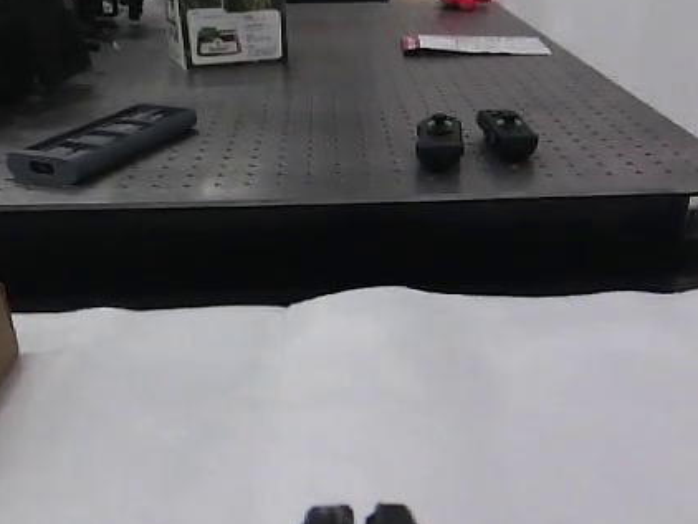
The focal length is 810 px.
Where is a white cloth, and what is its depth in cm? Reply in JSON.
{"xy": [642, 476], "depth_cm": 39.0}
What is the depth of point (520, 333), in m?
0.50
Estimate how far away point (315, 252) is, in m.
0.64
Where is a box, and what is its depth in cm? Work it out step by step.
Position in the image: (224, 22)
Edges: (168, 26), (285, 17)
Apparent size = sqrt((285 - 168)^2 + (26 - 17)^2) = 117 px
Actual size ≈ 15.2 cm
Depth = focal length * actual size / apparent size = 810 * 15.2 / 117 = 105.2 cm
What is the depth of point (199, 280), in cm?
64.1
